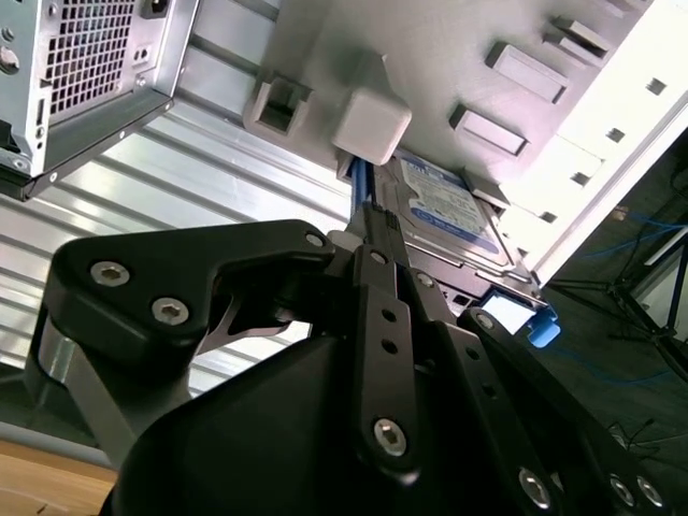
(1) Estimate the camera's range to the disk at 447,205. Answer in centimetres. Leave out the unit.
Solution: 26.6
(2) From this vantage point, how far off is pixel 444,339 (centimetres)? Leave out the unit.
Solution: 9.8
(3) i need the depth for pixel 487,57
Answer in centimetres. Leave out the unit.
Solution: 29.4
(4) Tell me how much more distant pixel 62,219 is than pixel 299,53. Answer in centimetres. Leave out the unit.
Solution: 8.2
